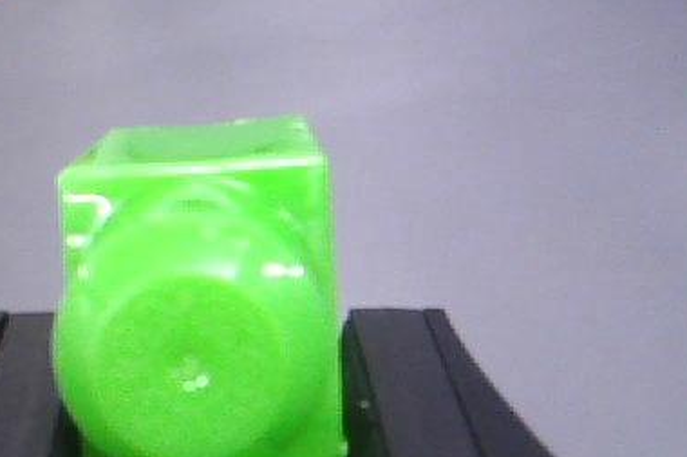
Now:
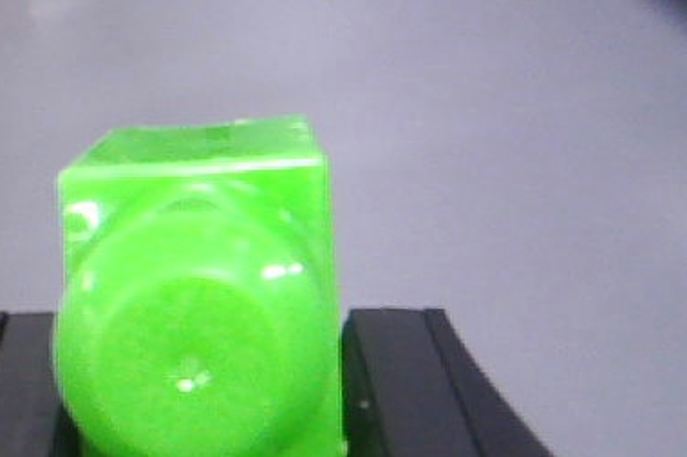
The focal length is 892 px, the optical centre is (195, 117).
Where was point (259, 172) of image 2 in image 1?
moved
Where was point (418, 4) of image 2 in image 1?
out of view
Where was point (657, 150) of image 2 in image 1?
[664, 104]
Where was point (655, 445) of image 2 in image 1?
[636, 353]
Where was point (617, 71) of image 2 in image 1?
[634, 33]
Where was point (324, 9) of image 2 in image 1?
out of view
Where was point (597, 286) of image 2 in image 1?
[595, 218]
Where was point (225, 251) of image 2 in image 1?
moved
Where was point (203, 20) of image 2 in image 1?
out of view
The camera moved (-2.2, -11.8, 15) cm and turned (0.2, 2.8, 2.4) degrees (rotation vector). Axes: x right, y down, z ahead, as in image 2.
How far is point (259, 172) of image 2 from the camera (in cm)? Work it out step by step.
In image 1: it moved, so can't triangulate
Depth by eye ≈ 9.9 cm
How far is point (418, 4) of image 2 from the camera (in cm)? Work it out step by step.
In image 1: out of view, so can't triangulate
Depth by eye ≈ 211.1 cm
